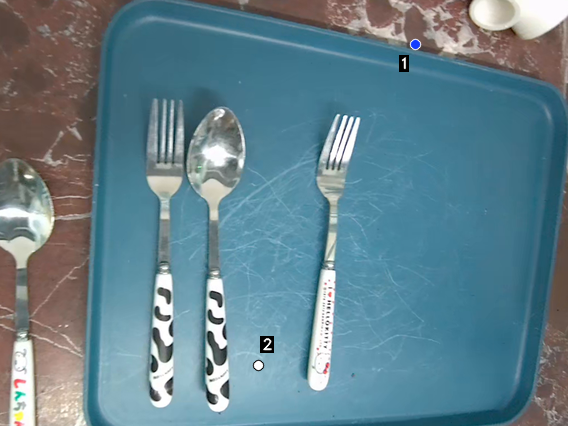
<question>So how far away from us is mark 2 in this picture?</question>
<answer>26.2 cm</answer>
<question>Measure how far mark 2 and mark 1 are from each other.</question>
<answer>25.6 cm</answer>
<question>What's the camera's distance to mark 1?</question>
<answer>32.8 cm</answer>
